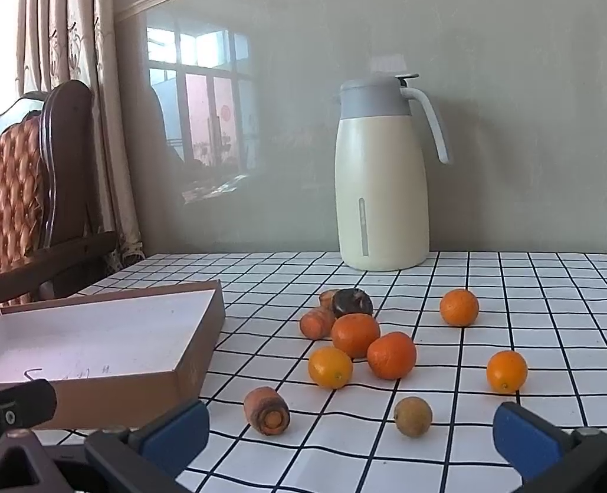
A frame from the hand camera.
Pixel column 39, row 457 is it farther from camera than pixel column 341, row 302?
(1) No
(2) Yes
(1) No
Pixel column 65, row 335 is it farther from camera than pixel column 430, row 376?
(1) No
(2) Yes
(2) Yes
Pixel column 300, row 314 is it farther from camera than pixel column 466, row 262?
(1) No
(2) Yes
(1) No
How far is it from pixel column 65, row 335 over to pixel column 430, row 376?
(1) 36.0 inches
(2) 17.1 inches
(2) 17.1 inches
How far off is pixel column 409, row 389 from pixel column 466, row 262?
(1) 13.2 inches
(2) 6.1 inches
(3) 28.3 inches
(1) 13.2 inches
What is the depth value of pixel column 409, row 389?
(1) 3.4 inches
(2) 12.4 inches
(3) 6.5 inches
(2) 12.4 inches
